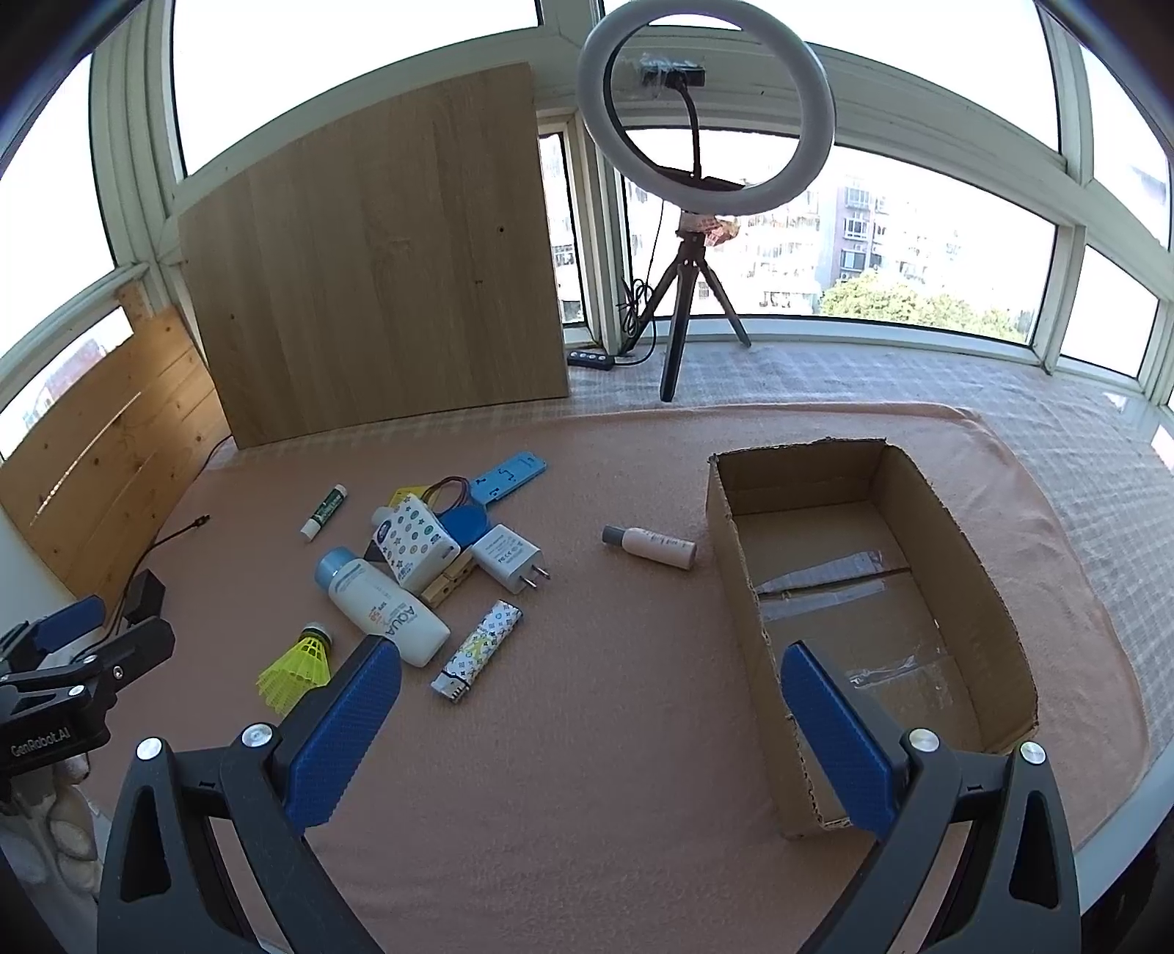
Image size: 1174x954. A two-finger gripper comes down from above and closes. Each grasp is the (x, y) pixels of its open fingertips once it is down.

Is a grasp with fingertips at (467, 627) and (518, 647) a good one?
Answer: Yes

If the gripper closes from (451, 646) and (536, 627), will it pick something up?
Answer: No

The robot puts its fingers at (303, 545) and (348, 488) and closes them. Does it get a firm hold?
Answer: Yes

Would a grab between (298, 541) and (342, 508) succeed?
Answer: No

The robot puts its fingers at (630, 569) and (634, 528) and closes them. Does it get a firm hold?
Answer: Yes

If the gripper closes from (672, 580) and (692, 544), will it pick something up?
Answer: No

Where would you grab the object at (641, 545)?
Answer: [[635, 578], [659, 525]]

